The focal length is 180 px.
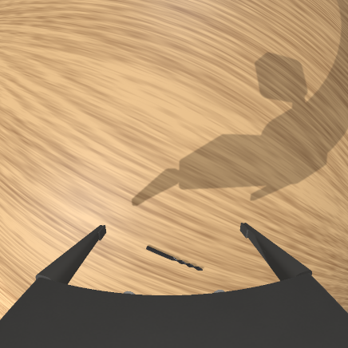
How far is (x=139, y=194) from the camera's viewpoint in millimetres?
175

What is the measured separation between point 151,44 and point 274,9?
183mm

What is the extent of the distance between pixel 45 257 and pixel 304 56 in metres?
0.424

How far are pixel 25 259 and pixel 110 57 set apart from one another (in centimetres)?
28.2

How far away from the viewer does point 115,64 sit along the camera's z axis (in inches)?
6.26

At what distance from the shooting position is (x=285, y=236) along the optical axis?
18.8 cm

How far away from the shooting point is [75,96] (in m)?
0.161

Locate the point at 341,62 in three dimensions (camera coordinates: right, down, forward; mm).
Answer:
(259, -172, 164)

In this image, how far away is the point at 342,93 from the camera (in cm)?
17.0

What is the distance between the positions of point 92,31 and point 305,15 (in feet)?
0.992

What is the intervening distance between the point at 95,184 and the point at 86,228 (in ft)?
0.163

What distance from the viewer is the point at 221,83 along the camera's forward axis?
0.542ft

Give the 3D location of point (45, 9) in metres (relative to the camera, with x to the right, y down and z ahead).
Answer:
(-0.181, -0.234, 0.140)

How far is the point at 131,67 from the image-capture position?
0.525ft

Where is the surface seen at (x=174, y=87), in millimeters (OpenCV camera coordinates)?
(1, -83, 164)

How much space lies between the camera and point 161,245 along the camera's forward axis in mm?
182

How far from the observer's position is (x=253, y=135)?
0.172 metres

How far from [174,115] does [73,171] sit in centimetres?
11.6

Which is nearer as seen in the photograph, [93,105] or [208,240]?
[93,105]
